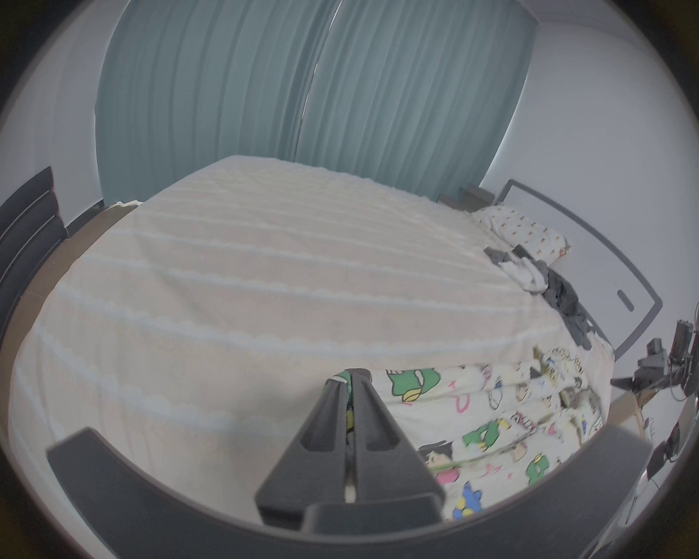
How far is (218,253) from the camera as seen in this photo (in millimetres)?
242

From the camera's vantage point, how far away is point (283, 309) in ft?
0.68

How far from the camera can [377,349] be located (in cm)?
20.0

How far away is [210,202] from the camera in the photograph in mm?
357

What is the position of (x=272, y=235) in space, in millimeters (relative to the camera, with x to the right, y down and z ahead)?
(-135, -78, 316)

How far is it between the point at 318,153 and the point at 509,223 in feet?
4.60

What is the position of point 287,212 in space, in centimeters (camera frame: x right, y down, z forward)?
(-13.8, -15.1, 40.2)

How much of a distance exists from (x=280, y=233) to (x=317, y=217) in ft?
0.40

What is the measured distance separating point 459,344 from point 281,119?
1.40 metres

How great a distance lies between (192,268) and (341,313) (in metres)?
0.21

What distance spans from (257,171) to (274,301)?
67.1cm

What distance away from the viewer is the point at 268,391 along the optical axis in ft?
0.45

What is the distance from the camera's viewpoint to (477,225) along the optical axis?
103.0 centimetres

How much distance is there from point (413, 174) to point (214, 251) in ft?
5.06

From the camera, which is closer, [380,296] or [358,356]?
[358,356]

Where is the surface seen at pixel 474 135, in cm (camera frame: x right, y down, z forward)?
(109.8, -125.3, 119.3)

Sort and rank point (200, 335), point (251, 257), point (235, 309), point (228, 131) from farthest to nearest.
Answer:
point (228, 131) → point (251, 257) → point (235, 309) → point (200, 335)

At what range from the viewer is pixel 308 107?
89.7 centimetres

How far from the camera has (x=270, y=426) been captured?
115 millimetres

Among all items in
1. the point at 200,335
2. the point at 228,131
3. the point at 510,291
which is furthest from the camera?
the point at 228,131

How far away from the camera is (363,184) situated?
0.88m

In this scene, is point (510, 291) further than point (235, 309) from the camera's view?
Yes

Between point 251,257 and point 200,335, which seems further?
point 251,257
